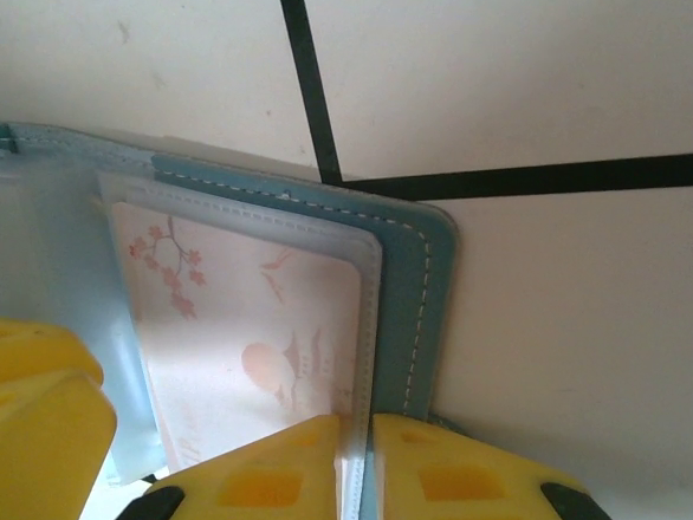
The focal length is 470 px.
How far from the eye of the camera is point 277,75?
7.1cm

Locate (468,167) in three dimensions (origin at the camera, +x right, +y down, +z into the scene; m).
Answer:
(0.017, -0.013, 0.064)

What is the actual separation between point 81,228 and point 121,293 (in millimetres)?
16

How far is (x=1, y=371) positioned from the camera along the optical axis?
0.084 m

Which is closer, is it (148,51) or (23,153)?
(148,51)

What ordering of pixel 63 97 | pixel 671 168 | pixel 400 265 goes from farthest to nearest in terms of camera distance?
pixel 63 97, pixel 400 265, pixel 671 168

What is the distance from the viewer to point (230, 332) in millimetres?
92

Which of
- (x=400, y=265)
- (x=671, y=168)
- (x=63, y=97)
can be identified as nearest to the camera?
(x=671, y=168)

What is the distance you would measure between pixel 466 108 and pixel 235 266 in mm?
48

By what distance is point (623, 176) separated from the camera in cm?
5.6

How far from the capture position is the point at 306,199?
76mm

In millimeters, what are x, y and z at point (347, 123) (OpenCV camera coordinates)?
(0, -20, 70)

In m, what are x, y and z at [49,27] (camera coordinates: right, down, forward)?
(-0.057, -0.044, 0.089)

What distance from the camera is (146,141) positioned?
0.090 metres

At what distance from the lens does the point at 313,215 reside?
0.076 meters

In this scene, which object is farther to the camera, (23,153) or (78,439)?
(23,153)

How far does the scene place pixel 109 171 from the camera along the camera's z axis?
0.092 m

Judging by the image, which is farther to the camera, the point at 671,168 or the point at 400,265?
the point at 400,265

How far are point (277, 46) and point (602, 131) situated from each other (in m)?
0.046

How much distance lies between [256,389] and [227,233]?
0.034 meters

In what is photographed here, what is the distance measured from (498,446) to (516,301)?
3.1 centimetres

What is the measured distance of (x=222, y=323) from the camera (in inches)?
3.61

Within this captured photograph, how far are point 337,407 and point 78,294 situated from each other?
62 mm
